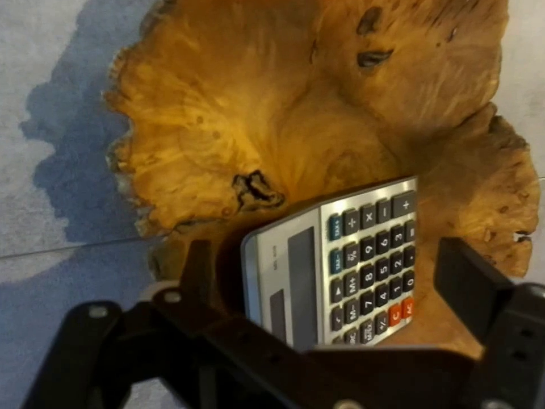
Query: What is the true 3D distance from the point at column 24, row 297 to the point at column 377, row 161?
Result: Best guess: 20.0 cm.
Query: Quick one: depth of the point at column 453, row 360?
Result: The point at column 453, row 360 sits about 9.5 cm away.
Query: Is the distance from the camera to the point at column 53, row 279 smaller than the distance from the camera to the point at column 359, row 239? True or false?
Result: True
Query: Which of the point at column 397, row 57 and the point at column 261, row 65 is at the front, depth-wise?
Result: The nearer one is the point at column 261, row 65.
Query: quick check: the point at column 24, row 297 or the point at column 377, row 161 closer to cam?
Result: The point at column 24, row 297 is closer to the camera.
